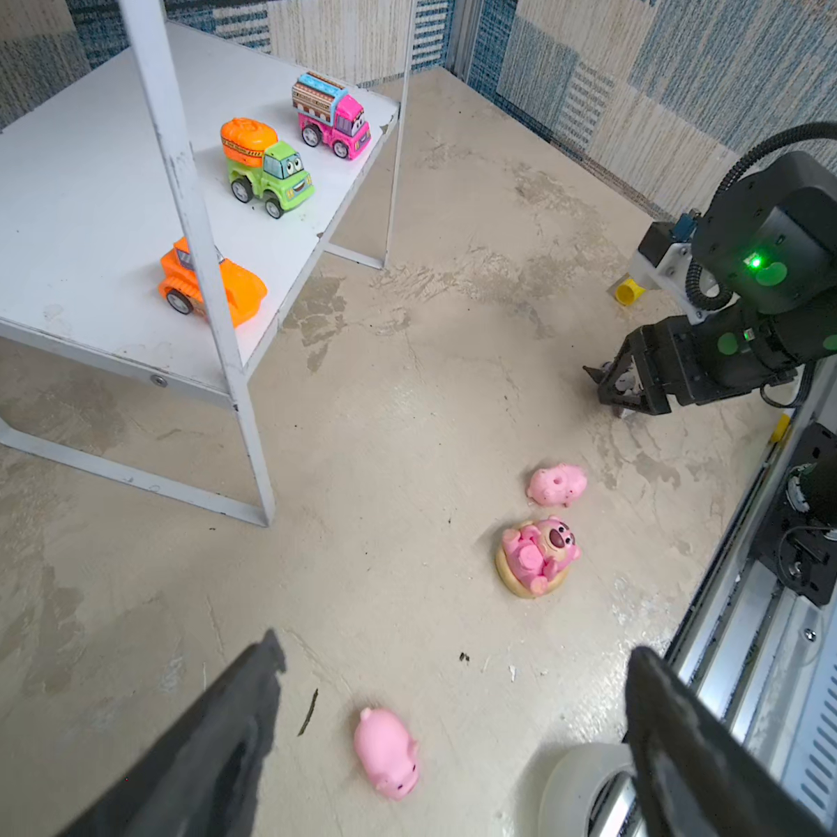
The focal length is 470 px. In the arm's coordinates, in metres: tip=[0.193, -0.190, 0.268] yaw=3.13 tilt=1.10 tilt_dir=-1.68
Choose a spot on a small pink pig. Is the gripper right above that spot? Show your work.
Small pink pig: at (384, 745)
Where the gripper would land: (380, 736)
Gap right in the image: about 0.003 m
Gap up in the image: about -0.004 m
Image right, in the arm's axes = (cos(yaw), sin(yaw)) = (cos(3.13), sin(3.13)) = (-1.000, 0.012)
Image up, in the arm's axes = (-sin(yaw), cos(yaw)) = (-0.012, -1.000)
Move = gap right * image right + gap up * image up = 0.003 * (-1.000, 0.012) + (-0.004) * (-0.012, -1.000) = (-0.003, 0.004) m
Target = tip + move = (0.193, -0.190) + (-0.003, 0.004) = (0.190, -0.186) m
Distance to move = sqrt((-0.003)^2 + 0.004^2) = 0.005 m
Lined up (within 0.02 m)? 0.005 < 0.02, so yes
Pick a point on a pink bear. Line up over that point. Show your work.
Pink bear: at (543, 550)
Where the gripper would land: (380, 736)
Gap right in the image: about 0.114 m
Gap up in the image: about 0.109 m
Image right, in the arm's axes = (cos(yaw), sin(yaw)) = (cos(3.13), sin(3.13)) = (-1.000, 0.012)
Image up, in the arm's axes = (-sin(yaw), cos(yaw)) = (-0.012, -1.000)
Move = gap right * image right + gap up * image up = 0.114 * (-1.000, 0.012) + 0.109 * (-0.012, -1.000) = (-0.115, -0.108) m
Target = tip + move = (0.193, -0.190) + (-0.115, -0.108) = (0.078, -0.298) m
Distance to move = sqrt((-0.115)^2 + (-0.108)^2) = 0.158 m
Lined up to begin with (within 0.02 m)? 0.158 >= 0.02, so no
